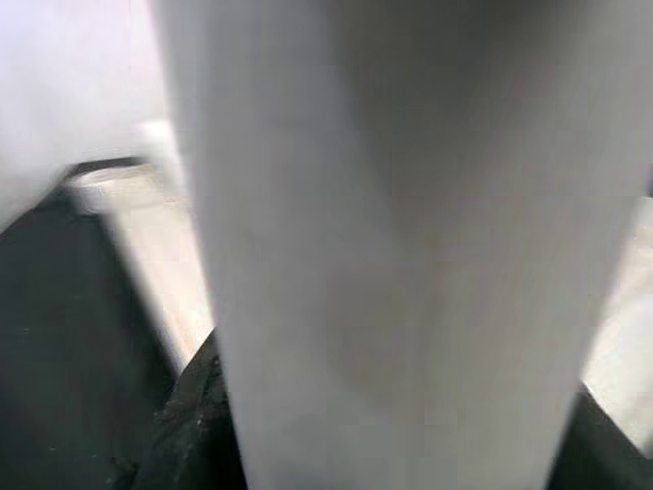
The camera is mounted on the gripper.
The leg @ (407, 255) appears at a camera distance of 5.4 cm.
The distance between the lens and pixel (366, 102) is 5.1 cm.
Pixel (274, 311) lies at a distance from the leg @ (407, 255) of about 2.2 cm.
